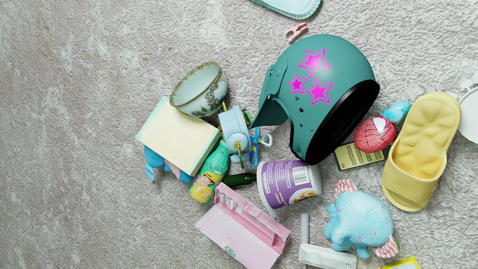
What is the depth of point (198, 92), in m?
0.840
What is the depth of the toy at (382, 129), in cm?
67.7
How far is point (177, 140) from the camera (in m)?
0.904
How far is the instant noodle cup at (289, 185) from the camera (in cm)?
79.9
